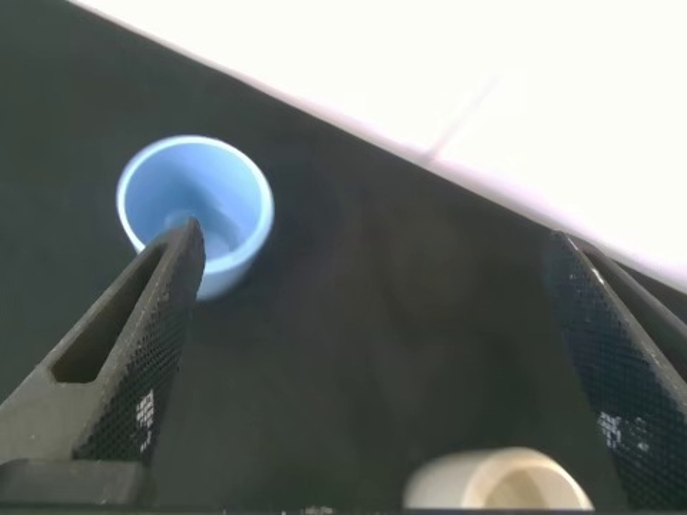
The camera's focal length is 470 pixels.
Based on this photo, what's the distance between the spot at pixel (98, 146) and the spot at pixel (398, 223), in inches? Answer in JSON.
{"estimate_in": 9.4}
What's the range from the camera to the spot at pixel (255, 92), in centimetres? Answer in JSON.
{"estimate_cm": 39.6}
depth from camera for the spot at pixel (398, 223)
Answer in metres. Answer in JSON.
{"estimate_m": 0.392}
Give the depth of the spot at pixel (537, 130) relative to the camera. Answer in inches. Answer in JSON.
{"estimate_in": 14.9}
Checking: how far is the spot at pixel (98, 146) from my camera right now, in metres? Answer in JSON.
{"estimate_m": 0.341}
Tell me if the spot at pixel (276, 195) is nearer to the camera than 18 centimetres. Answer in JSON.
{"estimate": false}
